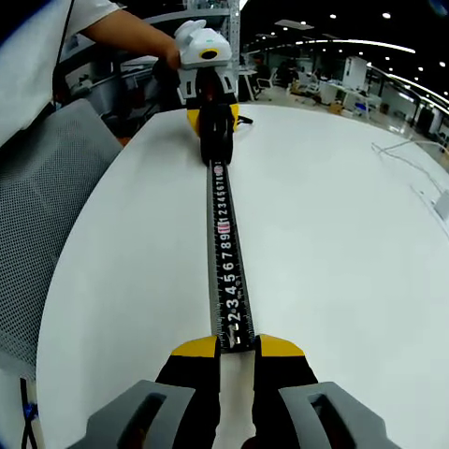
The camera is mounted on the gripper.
The width across the tape measure at 234,329 works out to 0.027 m.
The distance between the lens and the tape measure at 234,329 is 0.117 m.
